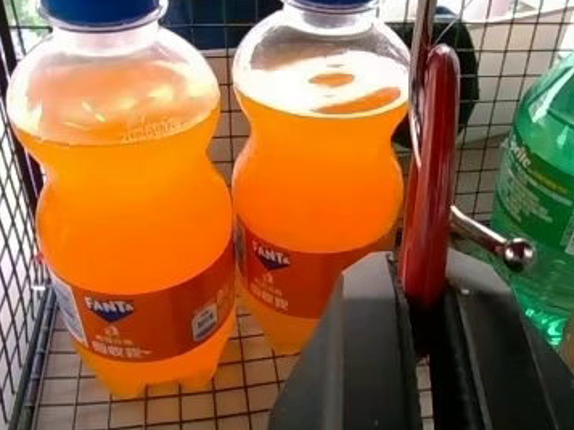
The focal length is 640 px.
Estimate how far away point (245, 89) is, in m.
0.202
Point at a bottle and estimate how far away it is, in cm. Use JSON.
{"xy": [322, 71], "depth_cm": 19.8}
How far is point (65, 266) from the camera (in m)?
0.205
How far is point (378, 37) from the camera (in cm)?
20.4
